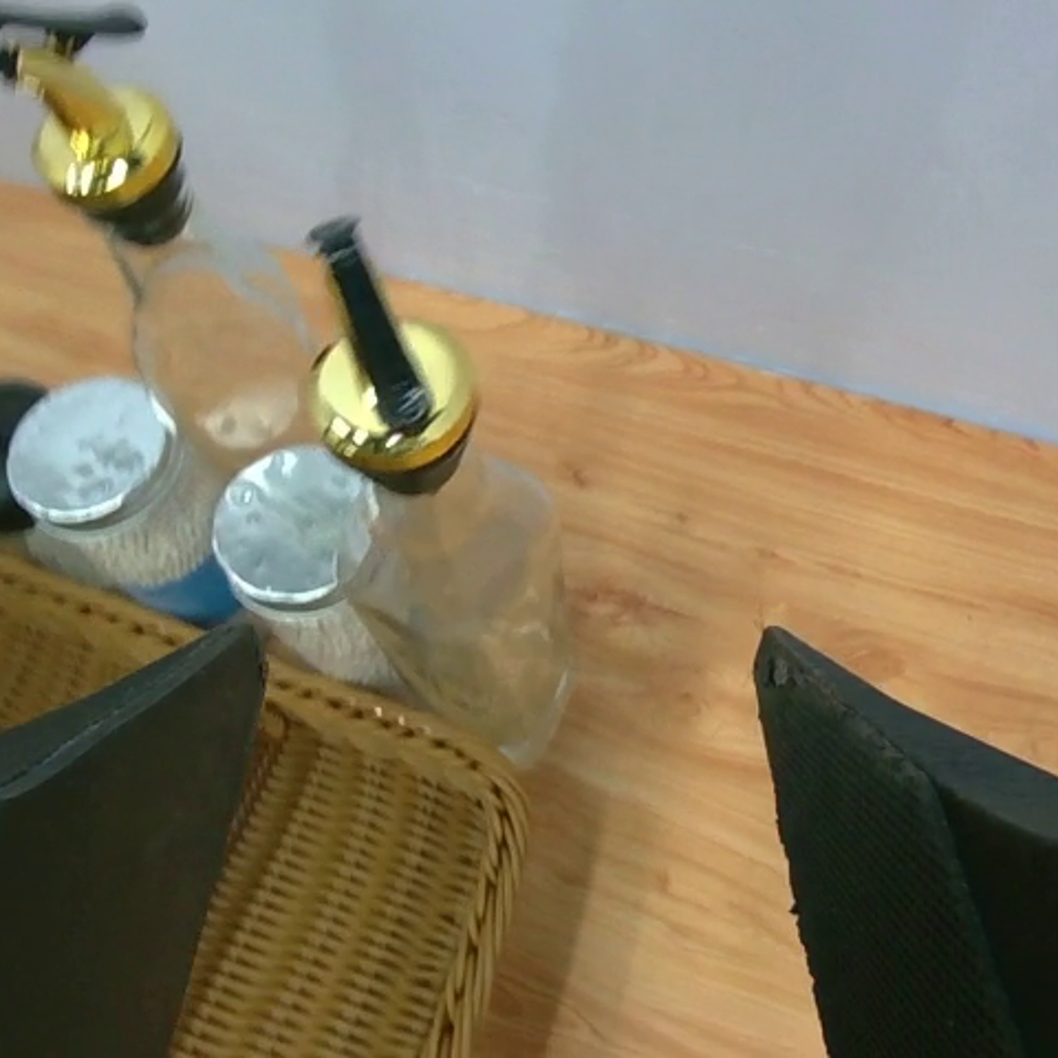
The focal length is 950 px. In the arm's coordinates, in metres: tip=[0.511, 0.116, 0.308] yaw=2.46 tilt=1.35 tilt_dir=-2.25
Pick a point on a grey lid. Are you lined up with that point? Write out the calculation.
Grey lid: at (287, 501)
Going straight down, the gripper lands at: (544, 882)
Error right in the image ≈ -0.081 m
Error up in the image ≈ 0.100 m
Image right, in the arm's axes = (cos(yaw), sin(yaw)) = (cos(2.46), sin(2.46)) = (-0.777, 0.630)
Image up, in the arm's axes = (-sin(yaw), cos(yaw)) = (-0.630, -0.777)
Move = error right · image right + error up · image up = -0.081 · (-0.777, 0.630) + 0.100 · (-0.630, -0.777) = (0.000, -0.129) m
Target = tip + move = (0.511, 0.116) + (0.000, -0.129) = (0.511, -0.013) m
Length of the move = √(0.000² + (-0.129)²) = 0.129 m
Lined up (within 0.02 m)? 0.129 ≥ 0.02, so no
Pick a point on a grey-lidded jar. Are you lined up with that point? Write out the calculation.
Grey-lidded jar: at (113, 486)
Going straight down, the gripper lands at: (544, 882)
Error right in the image ≈ -0.142 m
Error up in the image ≈ 0.108 m
Image right, in the arm's axes = (cos(yaw), sin(yaw)) = (cos(2.46), sin(2.46)) = (-0.777, 0.630)
Image up, in the arm's axes = (-sin(yaw), cos(yaw)) = (-0.630, -0.777)
Move = error right · image right + error up · image up = -0.142 · (-0.777, 0.630) + 0.108 · (-0.630, -0.777) = (0.042, -0.173) m
Target = tip + move = (0.511, 0.116) + (0.042, -0.173) = (0.553, -0.057) m
Length of the move = √(0.042² + (-0.173)²) = 0.178 m
Lined up (within 0.02 m)? 0.178 ≥ 0.02, so no
